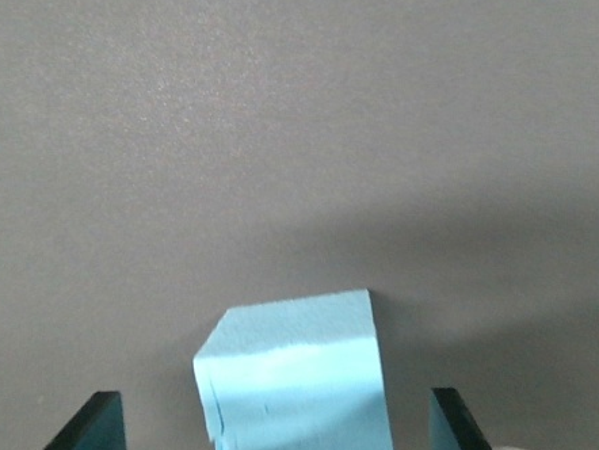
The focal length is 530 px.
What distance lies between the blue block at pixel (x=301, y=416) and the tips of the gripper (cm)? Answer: Approx. 1.3 cm
